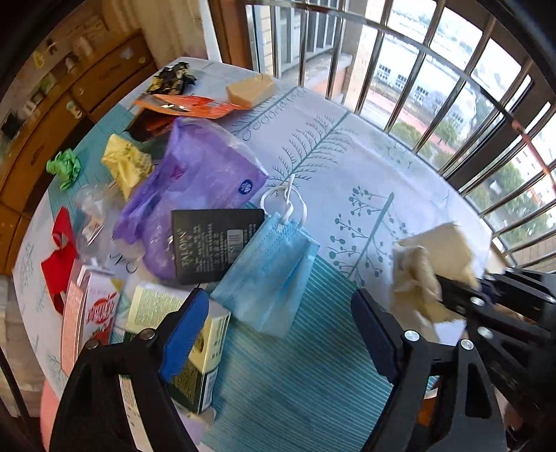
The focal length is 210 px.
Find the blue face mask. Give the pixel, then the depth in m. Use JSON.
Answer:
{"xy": [271, 271], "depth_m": 0.154}

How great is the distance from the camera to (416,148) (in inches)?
21.43

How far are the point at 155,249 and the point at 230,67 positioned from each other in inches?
12.69

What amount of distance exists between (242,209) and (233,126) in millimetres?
138

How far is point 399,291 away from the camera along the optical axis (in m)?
0.13

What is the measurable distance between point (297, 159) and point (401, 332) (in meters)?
0.19

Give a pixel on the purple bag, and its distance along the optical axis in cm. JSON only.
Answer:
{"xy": [195, 184], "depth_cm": 16.2}

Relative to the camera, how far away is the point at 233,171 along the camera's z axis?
16.6cm

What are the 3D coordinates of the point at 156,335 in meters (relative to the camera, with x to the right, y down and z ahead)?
(-0.049, 0.041, 0.071)

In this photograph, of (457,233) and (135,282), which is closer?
(457,233)

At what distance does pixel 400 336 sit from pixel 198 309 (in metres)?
0.10

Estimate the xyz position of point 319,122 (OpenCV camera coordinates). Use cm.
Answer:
(5.1, -13.7, 23.2)

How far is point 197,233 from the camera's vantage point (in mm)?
153

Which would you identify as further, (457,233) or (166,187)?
(166,187)

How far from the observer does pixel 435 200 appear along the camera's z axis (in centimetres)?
20.1

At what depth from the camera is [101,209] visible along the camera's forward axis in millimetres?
155

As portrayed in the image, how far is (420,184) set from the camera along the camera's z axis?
0.680ft

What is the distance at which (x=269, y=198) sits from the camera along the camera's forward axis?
0.668ft
